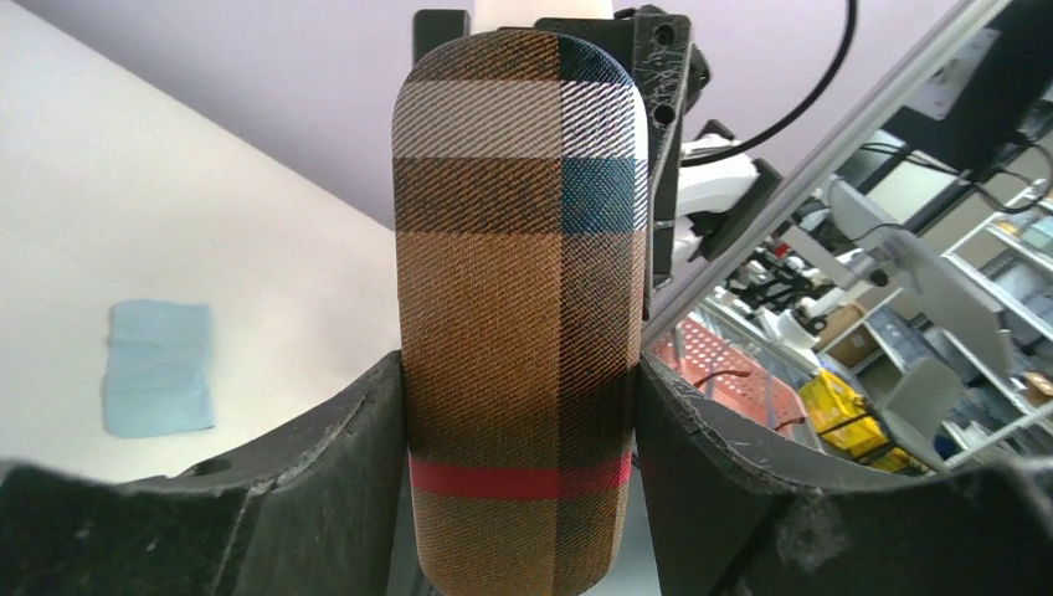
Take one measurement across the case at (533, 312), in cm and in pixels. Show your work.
True span ≈ 6.0 cm
Endpoints: (400, 312), (642, 312)
Apparent span = 642 − 400 = 242 px
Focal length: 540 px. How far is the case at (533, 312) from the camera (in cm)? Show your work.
Depth = focal length × true span / apparent span = 540 × 6.0 / 242 = 13.4 cm
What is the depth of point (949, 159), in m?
0.723
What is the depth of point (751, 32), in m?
0.679
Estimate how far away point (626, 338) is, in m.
0.133
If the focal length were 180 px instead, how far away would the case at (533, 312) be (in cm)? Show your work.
Depth = focal length × true span / apparent span = 180 × 6.0 / 242 = 4.5 cm
